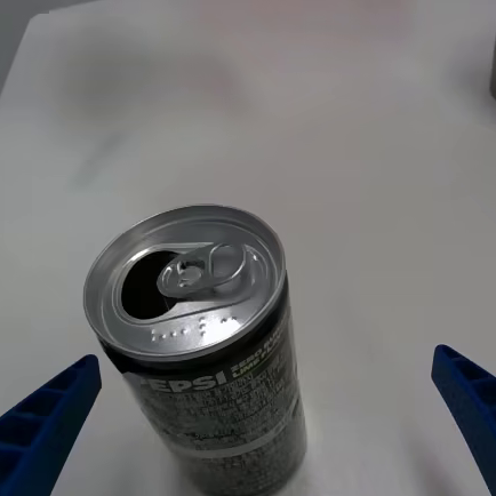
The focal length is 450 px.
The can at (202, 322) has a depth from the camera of 10.4 cm.
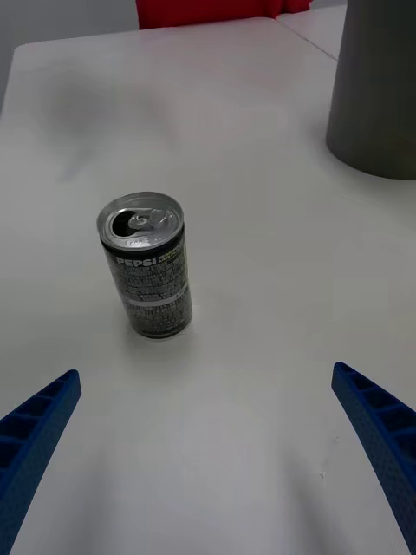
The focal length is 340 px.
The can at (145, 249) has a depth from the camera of 18.9 cm.
